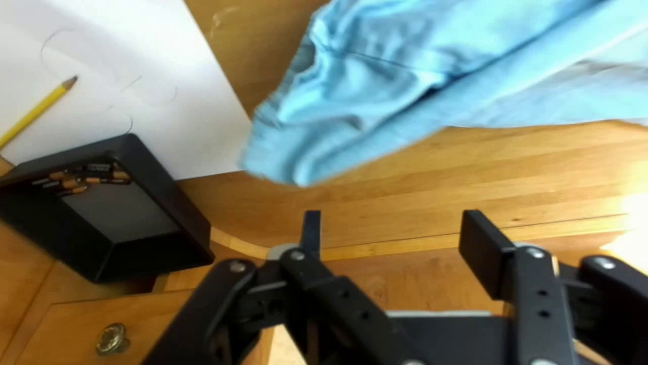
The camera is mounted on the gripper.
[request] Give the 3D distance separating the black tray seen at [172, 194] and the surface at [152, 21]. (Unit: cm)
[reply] 18.2
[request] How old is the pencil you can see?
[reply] Can't tell from the photo
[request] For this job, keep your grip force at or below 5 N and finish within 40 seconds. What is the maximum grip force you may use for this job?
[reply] 5 N
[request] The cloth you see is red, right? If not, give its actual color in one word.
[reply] Blue
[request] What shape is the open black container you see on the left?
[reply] The black container is rectangular.
